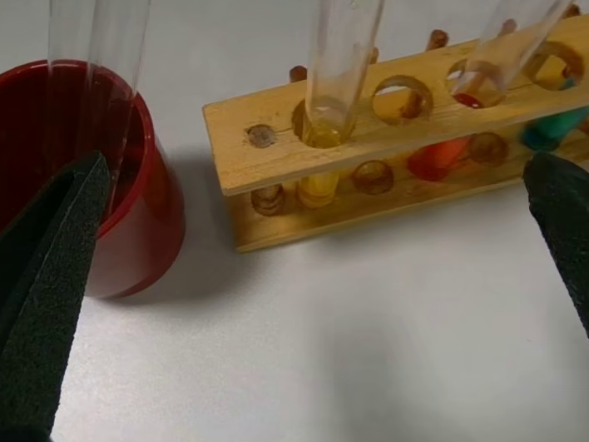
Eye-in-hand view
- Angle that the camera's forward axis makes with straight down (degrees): 19
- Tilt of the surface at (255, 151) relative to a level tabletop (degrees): 2
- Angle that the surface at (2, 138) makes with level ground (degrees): 76
